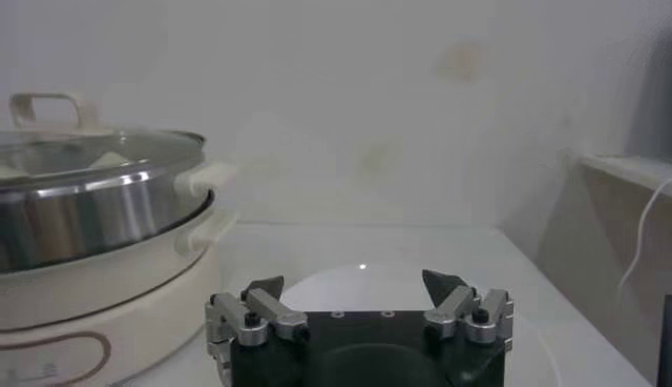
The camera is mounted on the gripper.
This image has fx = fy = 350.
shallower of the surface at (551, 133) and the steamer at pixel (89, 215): steamer at pixel (89, 215)
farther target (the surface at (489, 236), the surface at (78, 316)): surface at (489, 236)
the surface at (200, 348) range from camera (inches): 15.7
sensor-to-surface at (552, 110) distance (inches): 24.9
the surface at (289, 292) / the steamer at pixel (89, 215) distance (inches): 9.7
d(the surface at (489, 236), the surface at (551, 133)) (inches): 8.8
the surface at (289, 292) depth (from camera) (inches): 17.9
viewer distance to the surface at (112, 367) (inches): 13.4
